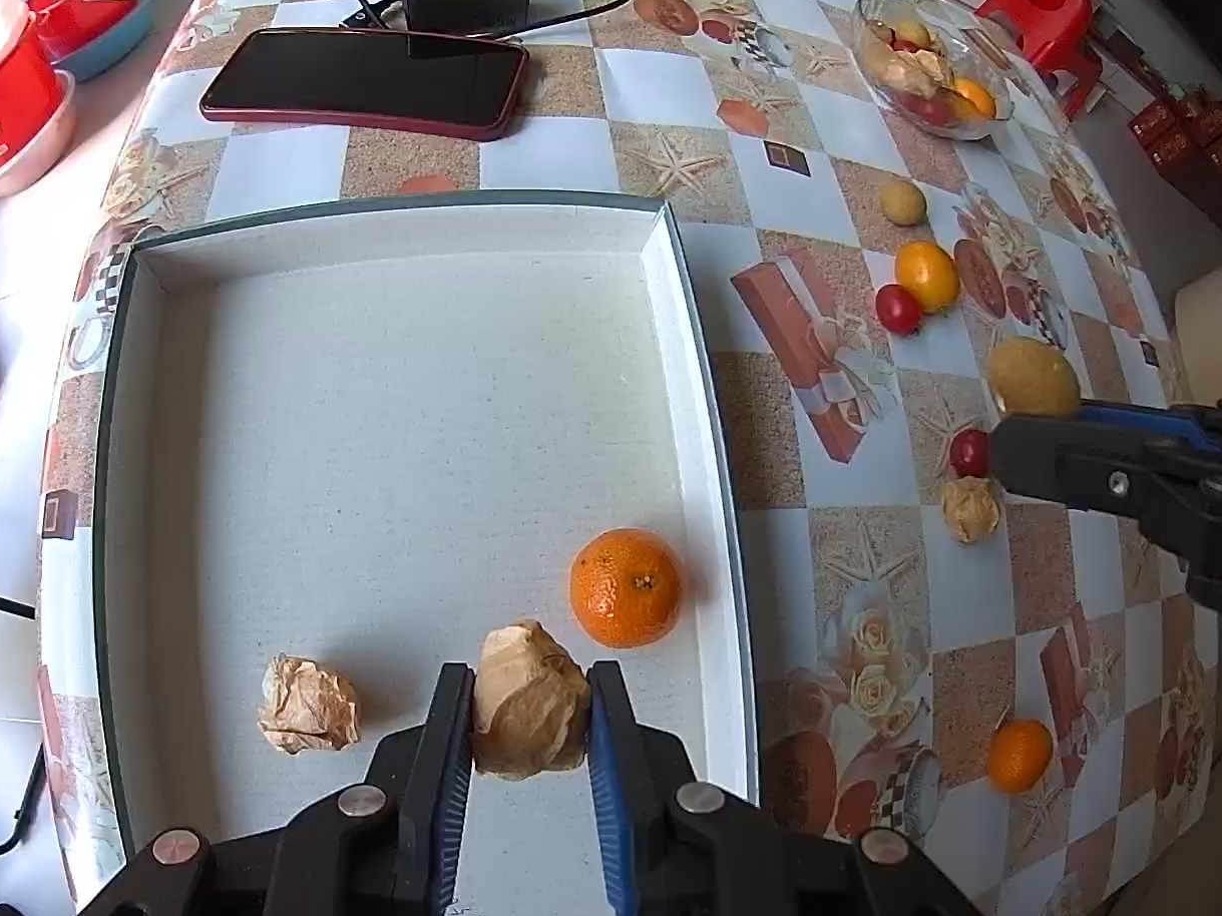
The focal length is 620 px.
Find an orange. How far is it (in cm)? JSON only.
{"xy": [622, 574], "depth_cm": 17.8}
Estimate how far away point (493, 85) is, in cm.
23.2
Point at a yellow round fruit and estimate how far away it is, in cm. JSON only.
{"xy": [1029, 376], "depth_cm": 10.2}
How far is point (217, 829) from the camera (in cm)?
17.8
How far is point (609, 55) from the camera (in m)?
0.25
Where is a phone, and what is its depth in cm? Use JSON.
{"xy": [454, 86], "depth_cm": 23.1}
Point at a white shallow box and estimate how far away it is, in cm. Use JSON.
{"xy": [371, 421], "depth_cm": 20.6}
